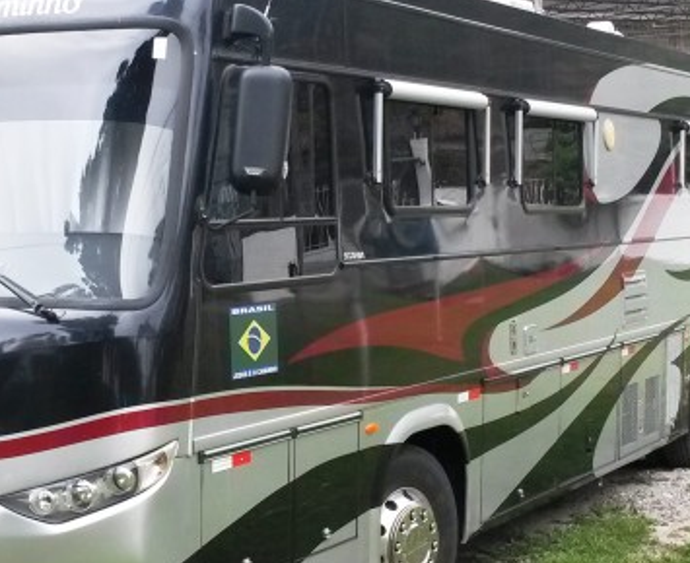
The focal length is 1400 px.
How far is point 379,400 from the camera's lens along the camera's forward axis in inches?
251

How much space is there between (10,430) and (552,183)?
14.5 ft

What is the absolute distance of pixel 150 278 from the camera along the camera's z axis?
4.95 m

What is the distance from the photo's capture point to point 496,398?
761 cm

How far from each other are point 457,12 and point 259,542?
10.5 ft

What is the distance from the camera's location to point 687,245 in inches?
416

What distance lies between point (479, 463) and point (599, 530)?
1.69 metres

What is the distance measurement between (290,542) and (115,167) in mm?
1695

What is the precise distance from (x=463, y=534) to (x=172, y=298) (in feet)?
9.76

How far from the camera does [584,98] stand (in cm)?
892

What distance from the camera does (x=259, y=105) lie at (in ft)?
16.7

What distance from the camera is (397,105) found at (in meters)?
6.64

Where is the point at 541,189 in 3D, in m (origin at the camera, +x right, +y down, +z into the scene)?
(1.12, -0.53, 8.19)

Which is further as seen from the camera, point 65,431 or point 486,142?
point 486,142

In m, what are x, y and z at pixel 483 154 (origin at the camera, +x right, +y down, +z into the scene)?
(0.73, -0.67, 7.50)

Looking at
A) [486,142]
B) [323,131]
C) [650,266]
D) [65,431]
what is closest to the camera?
[65,431]

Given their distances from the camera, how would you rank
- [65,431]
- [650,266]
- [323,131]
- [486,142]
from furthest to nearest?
1. [650,266]
2. [486,142]
3. [323,131]
4. [65,431]

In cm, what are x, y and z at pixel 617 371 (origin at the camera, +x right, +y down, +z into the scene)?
(177, 59, 931)

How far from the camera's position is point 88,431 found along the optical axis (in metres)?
4.77

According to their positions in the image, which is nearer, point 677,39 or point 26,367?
point 26,367

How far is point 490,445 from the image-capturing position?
7549 millimetres

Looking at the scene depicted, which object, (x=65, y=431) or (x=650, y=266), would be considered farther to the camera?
(x=650, y=266)

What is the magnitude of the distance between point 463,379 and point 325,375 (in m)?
1.46
